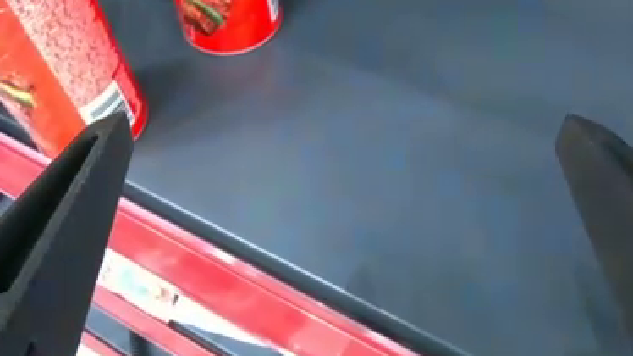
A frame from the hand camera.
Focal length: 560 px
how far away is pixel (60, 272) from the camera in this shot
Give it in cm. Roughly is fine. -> 8 centimetres
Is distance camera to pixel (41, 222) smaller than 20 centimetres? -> Yes
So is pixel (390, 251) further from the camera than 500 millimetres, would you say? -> No
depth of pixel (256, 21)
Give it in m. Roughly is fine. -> 0.32 metres
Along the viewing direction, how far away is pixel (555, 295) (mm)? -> 239 millimetres
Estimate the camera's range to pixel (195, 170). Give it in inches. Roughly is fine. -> 11 inches
